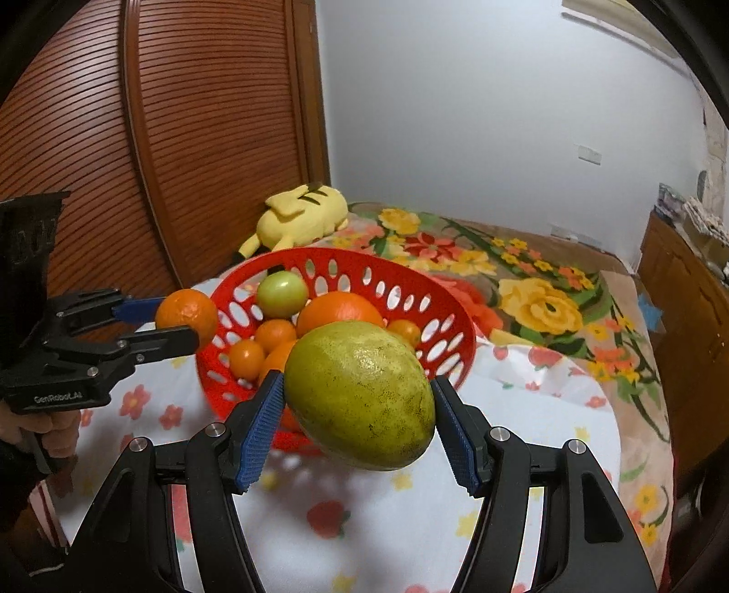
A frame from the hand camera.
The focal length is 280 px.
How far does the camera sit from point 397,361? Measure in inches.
It's roughly 3.9 in from the lens.
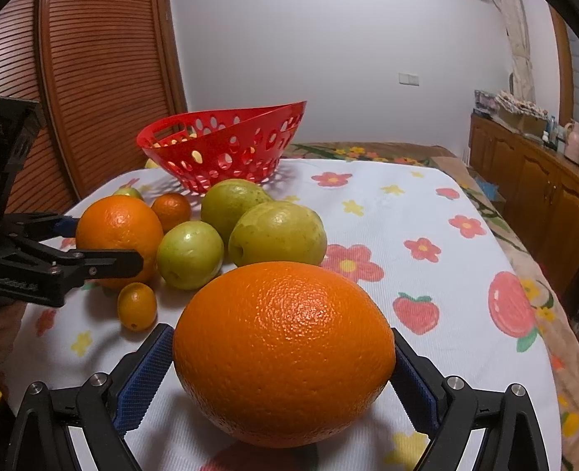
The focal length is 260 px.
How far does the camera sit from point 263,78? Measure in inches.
It's roughly 72.5 in from the lens.
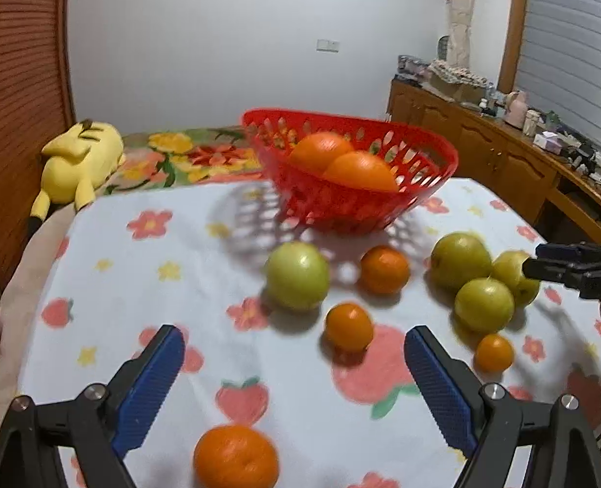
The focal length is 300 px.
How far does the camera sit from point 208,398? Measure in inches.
It's roughly 6.8 in from the lens.
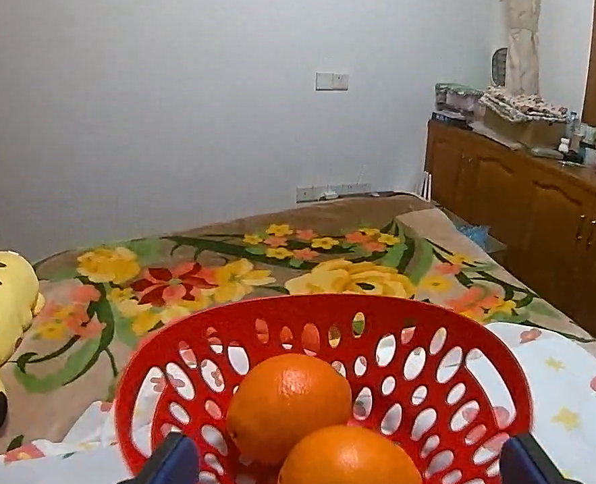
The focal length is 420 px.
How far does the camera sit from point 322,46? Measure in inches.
It's roughly 74.1 in from the lens.
